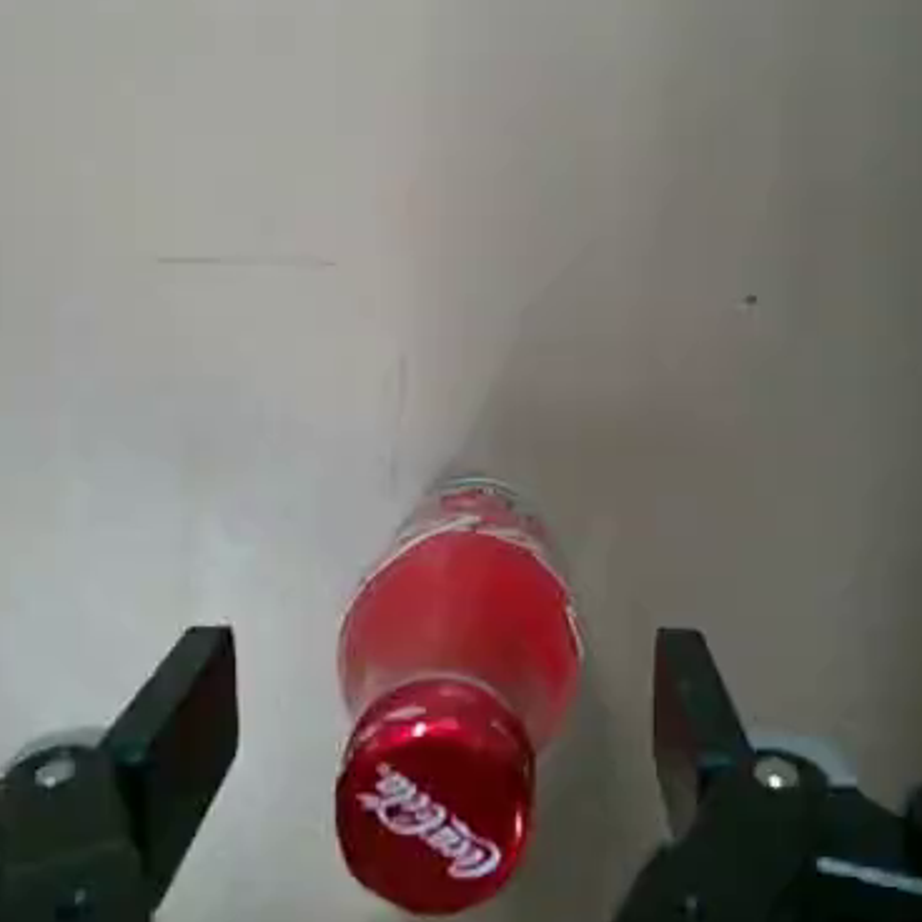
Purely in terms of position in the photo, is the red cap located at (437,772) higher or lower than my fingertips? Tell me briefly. The red cap located at (437,772) is lower in the photo.
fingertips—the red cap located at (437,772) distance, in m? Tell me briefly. The red cap located at (437,772) sits 0.029 metres from the gripper's fingertips.
